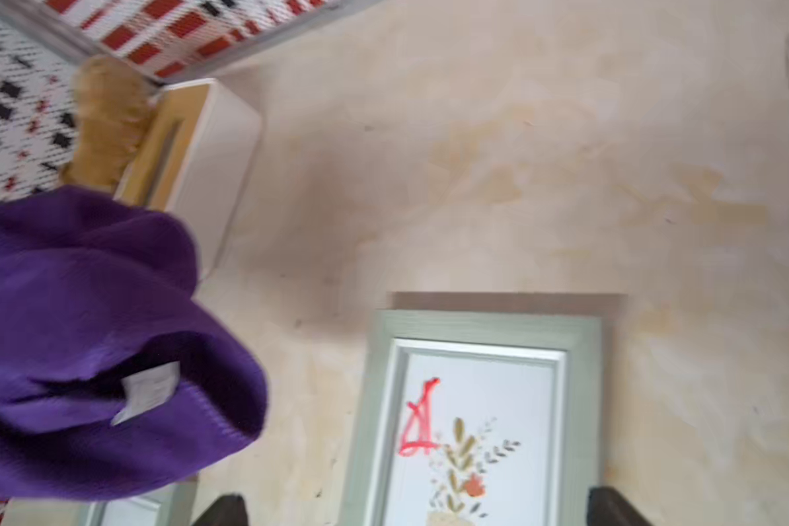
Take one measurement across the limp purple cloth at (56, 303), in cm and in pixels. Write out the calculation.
Actual size ~ 13.1 cm
Opposite edges: (47, 193), (74, 498)
Apparent size = sqrt((74 - 47)**2 + (498 - 193)**2) = 306 px
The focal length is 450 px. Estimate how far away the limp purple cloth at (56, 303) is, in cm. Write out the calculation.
Depth = focal length * actual size / apparent size = 450 * 13.1 / 306 = 19.3 cm
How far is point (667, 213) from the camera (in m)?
0.241
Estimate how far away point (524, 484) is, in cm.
23.4
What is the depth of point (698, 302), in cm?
22.0
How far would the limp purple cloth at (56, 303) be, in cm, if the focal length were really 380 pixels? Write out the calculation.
Depth = focal length * actual size / apparent size = 380 * 13.1 / 306 = 16.3 cm
